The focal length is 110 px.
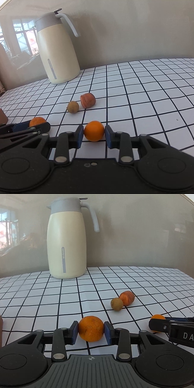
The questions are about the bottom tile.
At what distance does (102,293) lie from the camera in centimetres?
27.5

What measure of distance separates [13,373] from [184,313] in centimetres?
31.4

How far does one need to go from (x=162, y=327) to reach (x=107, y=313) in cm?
10.8

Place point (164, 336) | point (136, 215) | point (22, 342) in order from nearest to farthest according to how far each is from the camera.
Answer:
1. point (22, 342)
2. point (164, 336)
3. point (136, 215)

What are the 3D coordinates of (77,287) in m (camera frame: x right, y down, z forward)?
(-0.052, -0.009, 0.298)

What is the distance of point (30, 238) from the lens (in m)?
0.363

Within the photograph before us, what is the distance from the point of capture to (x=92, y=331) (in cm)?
12.9

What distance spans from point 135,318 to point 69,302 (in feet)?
0.464

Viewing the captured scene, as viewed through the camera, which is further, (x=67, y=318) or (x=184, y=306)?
(x=184, y=306)

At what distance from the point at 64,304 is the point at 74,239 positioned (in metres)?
0.189

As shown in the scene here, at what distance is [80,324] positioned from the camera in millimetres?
137

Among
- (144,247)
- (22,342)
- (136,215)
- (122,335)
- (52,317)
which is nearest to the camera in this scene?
(22,342)

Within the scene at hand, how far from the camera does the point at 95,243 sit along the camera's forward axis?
0.437 metres

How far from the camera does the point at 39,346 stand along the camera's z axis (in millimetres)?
68

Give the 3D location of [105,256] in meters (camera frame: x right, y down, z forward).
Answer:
(0.036, -0.152, 0.472)

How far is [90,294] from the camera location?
273mm

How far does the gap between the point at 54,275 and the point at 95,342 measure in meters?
0.261

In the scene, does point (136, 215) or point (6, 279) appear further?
point (136, 215)

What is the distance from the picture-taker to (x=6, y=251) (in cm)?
35.2

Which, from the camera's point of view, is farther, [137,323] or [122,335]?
[137,323]

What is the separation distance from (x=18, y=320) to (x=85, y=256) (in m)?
0.276

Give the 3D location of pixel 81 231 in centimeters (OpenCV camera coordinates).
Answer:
(-4.6, -18.2, 30.2)

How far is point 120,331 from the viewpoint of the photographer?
9.3 cm
